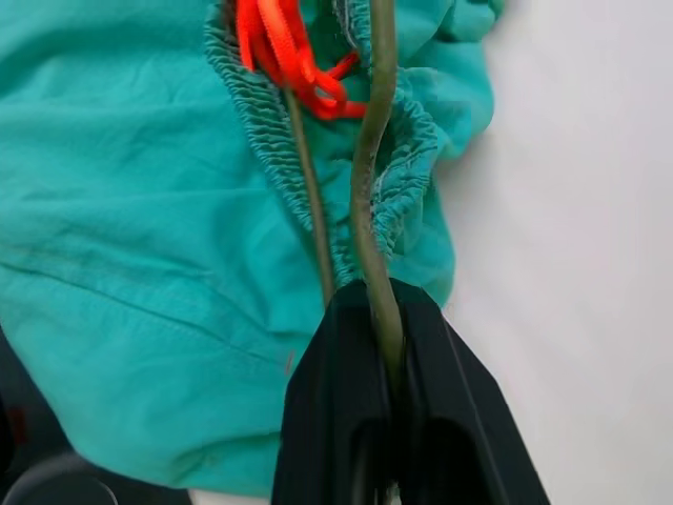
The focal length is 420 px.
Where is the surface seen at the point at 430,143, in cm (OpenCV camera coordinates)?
(2.8, -3.0, 11.6)

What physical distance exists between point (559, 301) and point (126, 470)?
17.6 cm

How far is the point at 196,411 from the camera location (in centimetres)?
13.1

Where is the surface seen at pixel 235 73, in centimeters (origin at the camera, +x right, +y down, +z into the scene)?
(-3.0, -5.6, 12.8)

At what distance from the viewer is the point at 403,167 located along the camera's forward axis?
0.113 metres

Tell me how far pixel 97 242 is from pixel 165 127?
47 mm

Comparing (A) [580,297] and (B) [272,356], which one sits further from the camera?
(A) [580,297]

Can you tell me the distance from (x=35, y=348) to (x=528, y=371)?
182 mm

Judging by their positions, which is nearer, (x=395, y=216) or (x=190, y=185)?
(x=395, y=216)

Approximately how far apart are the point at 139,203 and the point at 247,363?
0.067 m

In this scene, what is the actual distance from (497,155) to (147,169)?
0.153m

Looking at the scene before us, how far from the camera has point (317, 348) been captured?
0.220 feet

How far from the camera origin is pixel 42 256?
0.142 metres

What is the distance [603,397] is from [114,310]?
0.187 m

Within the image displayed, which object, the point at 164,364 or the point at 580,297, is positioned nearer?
the point at 164,364

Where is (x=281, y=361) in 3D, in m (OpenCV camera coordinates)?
(-0.015, 0.032, 0.123)

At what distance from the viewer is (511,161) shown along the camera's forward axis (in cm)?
19.5

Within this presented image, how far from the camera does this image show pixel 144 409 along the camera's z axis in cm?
13.2

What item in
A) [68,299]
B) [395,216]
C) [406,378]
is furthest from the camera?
[68,299]

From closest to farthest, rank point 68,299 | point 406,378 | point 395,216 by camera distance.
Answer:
point 406,378 → point 395,216 → point 68,299

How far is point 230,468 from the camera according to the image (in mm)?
130

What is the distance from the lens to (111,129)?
0.149 metres

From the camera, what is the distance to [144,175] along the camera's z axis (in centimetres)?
14.7
